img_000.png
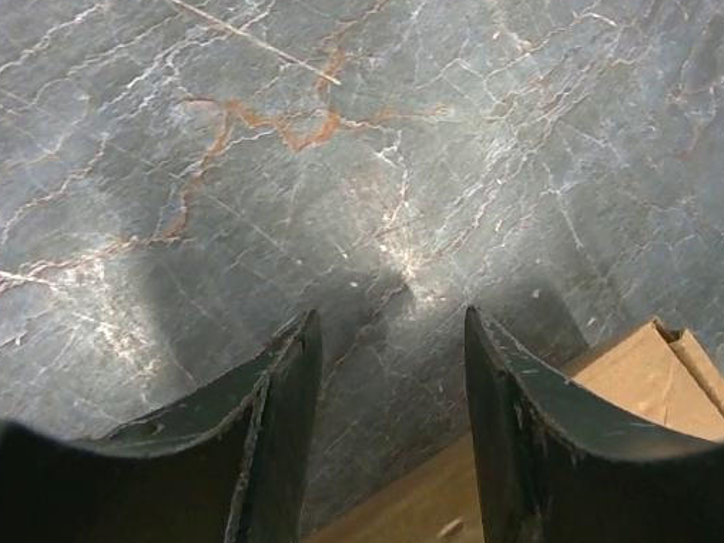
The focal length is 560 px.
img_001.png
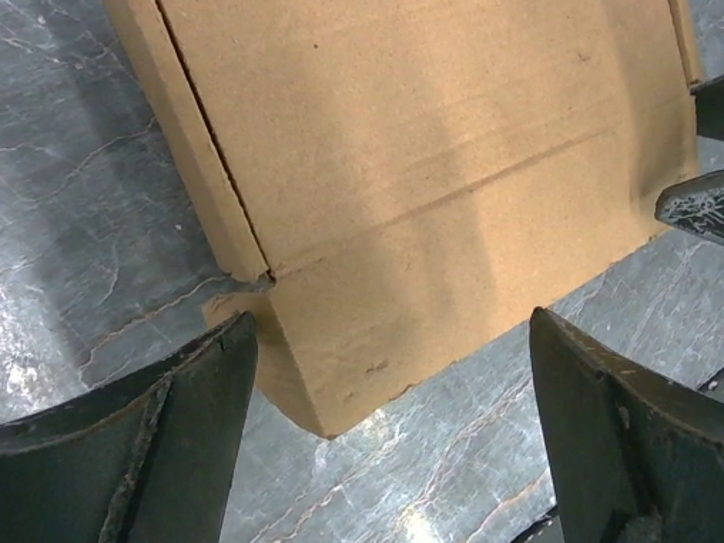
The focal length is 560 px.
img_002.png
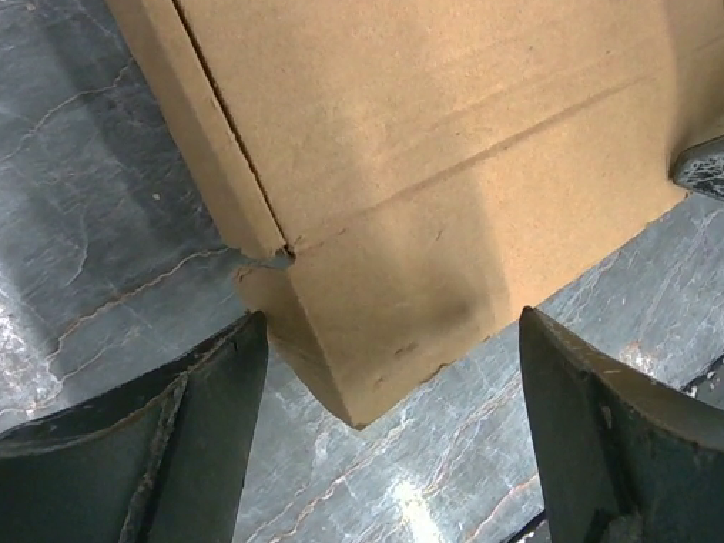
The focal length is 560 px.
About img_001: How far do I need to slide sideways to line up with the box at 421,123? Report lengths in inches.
0.3 right
